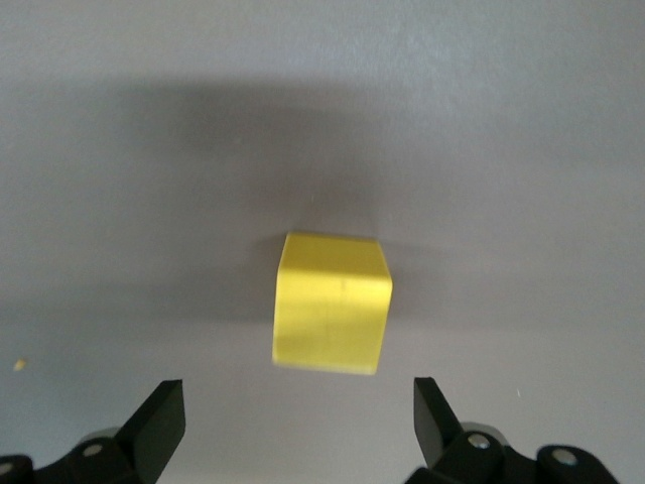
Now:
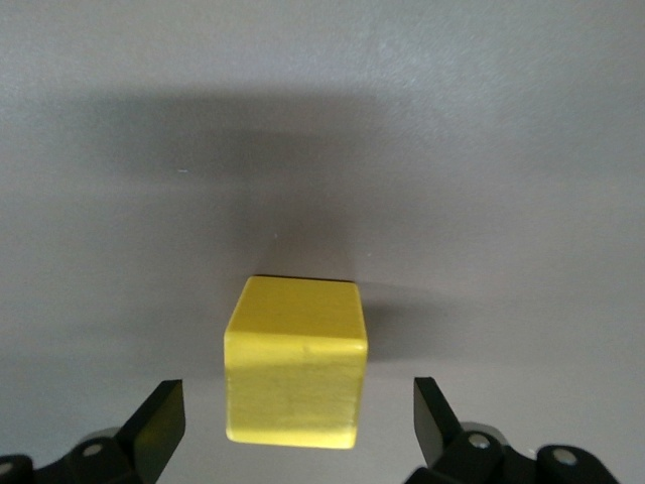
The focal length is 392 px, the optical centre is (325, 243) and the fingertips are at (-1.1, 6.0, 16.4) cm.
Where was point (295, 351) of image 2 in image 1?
[335, 285]
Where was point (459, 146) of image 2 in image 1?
[469, 127]
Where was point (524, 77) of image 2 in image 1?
[527, 69]
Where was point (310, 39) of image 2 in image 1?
[351, 32]
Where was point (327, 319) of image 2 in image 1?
[359, 263]
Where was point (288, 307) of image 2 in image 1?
[326, 253]
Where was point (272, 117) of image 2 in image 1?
[314, 97]
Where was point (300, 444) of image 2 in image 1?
[332, 369]
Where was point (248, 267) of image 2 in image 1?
[286, 226]
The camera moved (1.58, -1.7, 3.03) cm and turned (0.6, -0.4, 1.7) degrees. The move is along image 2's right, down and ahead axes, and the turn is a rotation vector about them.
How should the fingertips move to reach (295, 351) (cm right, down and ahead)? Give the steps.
Same point in image 1: (335, 285)
Lens distortion: small
Without the rotation = (335, 285) rotated by (-0.6, 0.4, -1.7) degrees = (339, 289)
Disparity in y = 289 - 351 = -62 px
Pixels from centre = 289 - 243 = 46 px
Depth = (focal length * move down - pixels from centre * move ahead) / disparity = (392 * (-1.7) - 46 * 3.03) / (-62) = (-666.4 - 139.38) / (-62) = -805.78 / (-62) = 13.0 cm
Right of the camera = (x - centre x) * depth / focal length = (295 - 325) * 13.0 / 392 = -1.0 cm
Down from the camera = (y - centre y) * depth / focal length = (351 - 243) * 13.0 / 392 = 3.6 cm
Offset = (right, down, depth) - fingertips = (-1.0, 3.6, 13.0) - (-1.1, 6.0, 16.4) = (0.1, -2.4, -3.4) cm
Would closing now pinch that exact spot? no
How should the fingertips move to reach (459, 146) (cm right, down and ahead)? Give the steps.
Same point in image 1: (469, 127)
Lens distortion: small
Without the rotation = (469, 127) rotated by (-0.6, 0.4, -1.7) degrees = (468, 127)
Disparity in y = 127 - 146 = -19 px
Pixels from centre = 127 - 243 = -116 px
Depth = (focal length * move down - pixels from centre * move ahead) / disparity = (392 * (-1.7) - (-116) * 3.03) / (-19) = (-666.4 - (-351.48)) / (-19) = -314.92 / (-19) = 16.6 cm
Right of the camera = (x - centre x) * depth / focal length = (459 - 325) * 16.6 / 392 = 5.7 cm
Down from the camera = (y - centre y) * depth / focal length = (146 - 243) * 16.6 / 392 = -4.1 cm
Offset = (right, down, depth) - fingertips = (5.7, -4.1, 16.6) - (-1.1, 6.0, 16.4) = (6.8, -10.1, 0.2) cm
Would closing now pinch that exact spot? no
